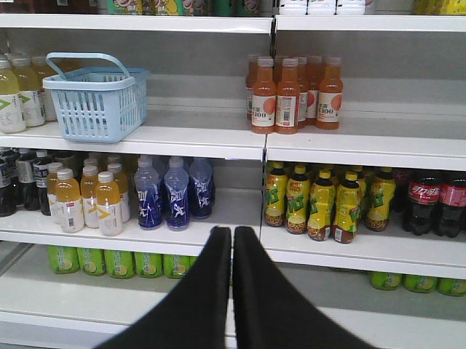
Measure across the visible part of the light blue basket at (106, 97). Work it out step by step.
Physical size: about 25.3 cm
Endpoints: (52, 95), (145, 100)
Size in the image = sqrt((145 - 52)^2 + (100 - 95)^2) = 93 px
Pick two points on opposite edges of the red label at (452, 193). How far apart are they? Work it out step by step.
Physical size: about 4.8 cm
Endpoints: (451, 205), (454, 187)
Size in the image = sqrt((454 - 451)^2 + (205 - 187)^2) = 18 px
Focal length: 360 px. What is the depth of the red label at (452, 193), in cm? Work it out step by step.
Depth = focal length * physical size / size in the image = 360 * 4.8 / 18 = 96.0 cm
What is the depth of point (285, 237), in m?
0.939
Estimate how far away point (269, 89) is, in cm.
85.3
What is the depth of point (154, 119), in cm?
111.3
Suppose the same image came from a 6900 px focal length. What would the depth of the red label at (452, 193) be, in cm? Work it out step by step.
Depth = focal length * physical size / size in the image = 6900 * 4.8 / 18 = 1840.0 cm
